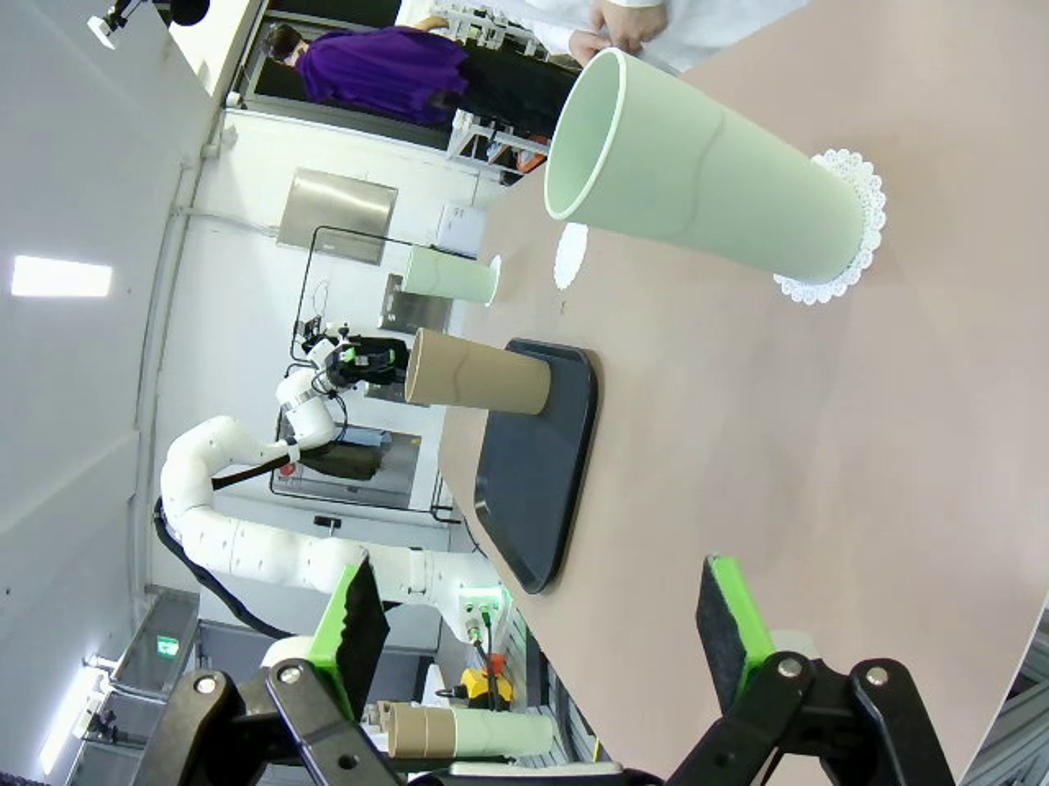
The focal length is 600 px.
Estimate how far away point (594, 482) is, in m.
0.548
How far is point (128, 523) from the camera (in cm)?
364.0
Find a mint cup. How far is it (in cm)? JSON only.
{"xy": [653, 162], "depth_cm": 22.9}
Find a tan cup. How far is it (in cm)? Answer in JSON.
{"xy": [456, 372], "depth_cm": 64.1}
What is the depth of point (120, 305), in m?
3.032
